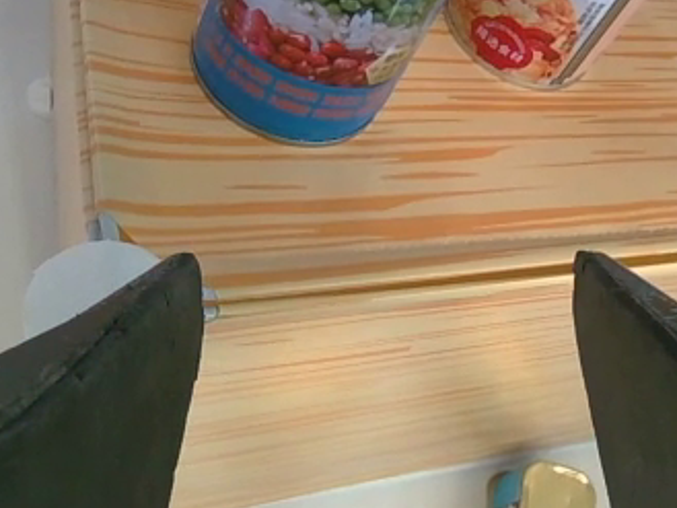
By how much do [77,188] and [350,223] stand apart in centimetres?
7.6

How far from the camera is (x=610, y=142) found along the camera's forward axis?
285 mm

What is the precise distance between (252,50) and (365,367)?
122 millimetres

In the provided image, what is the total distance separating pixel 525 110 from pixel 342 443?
0.628 ft

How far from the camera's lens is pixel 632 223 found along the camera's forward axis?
0.265 metres

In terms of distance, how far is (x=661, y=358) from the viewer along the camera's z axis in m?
0.101

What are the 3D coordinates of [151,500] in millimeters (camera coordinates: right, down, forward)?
(-27, 36, 123)

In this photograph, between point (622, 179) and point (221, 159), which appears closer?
point (221, 159)

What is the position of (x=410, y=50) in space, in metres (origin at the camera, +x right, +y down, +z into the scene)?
(0.020, -0.057, 0.220)

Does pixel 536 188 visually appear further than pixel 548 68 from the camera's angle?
No

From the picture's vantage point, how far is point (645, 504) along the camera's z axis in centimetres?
11.0

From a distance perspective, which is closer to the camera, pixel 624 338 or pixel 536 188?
pixel 624 338

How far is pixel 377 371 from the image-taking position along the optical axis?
0.965ft

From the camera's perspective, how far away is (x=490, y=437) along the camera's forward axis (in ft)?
1.555

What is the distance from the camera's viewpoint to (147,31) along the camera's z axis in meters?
0.244

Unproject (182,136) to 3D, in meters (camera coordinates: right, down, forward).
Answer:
(-0.044, -0.034, 0.230)

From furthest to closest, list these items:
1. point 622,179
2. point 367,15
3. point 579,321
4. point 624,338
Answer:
point 622,179 → point 367,15 → point 579,321 → point 624,338

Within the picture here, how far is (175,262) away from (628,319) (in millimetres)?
75

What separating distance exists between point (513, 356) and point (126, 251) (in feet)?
0.581

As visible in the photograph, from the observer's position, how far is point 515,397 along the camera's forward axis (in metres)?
0.394

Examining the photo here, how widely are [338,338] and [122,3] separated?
123 millimetres

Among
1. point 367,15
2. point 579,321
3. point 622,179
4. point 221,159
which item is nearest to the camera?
point 579,321

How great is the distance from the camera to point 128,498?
0.372 ft
